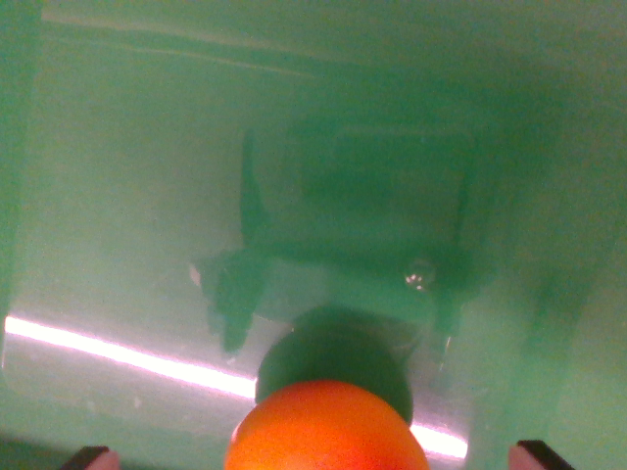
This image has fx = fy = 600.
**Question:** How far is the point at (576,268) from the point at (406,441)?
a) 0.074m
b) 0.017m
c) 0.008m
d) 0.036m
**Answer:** a) 0.074m

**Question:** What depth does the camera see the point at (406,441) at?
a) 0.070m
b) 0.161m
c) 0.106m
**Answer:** b) 0.161m

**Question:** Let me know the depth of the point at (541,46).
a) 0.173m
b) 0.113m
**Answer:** a) 0.173m

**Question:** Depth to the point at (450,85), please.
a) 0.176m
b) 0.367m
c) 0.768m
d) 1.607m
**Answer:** a) 0.176m

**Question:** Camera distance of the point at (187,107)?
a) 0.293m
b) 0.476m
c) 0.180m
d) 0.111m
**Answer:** c) 0.180m

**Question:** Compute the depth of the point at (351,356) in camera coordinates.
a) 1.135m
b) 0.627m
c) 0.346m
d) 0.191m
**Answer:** d) 0.191m

